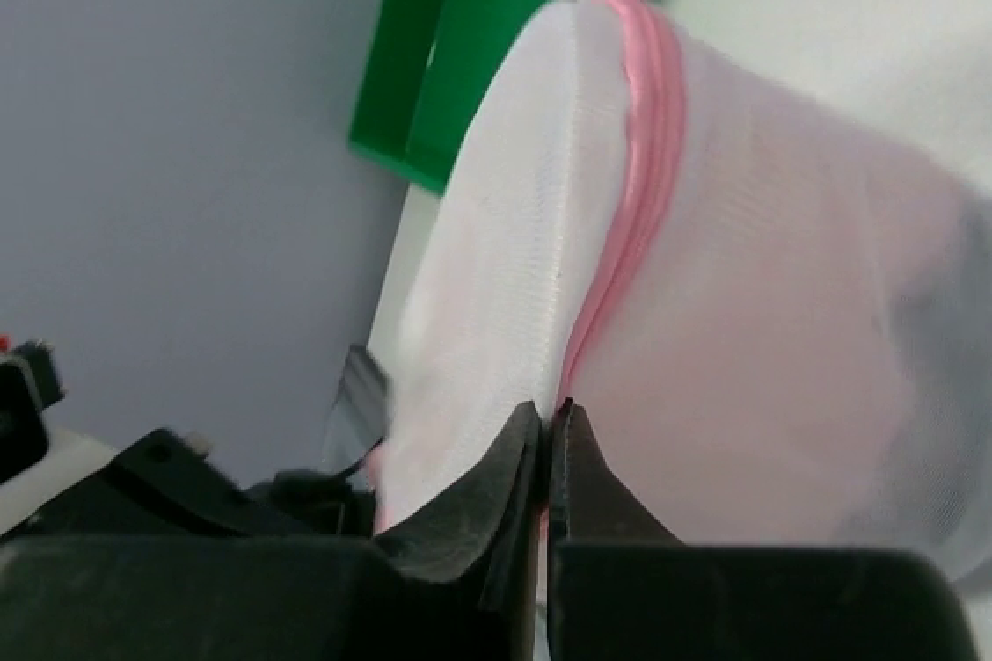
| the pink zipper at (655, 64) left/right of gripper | Right |
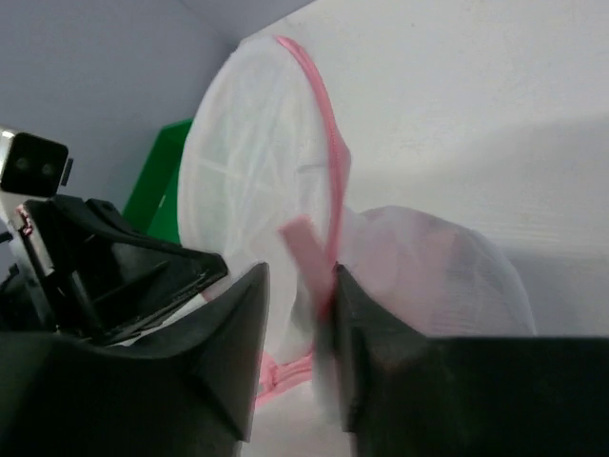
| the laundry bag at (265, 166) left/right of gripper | Left |
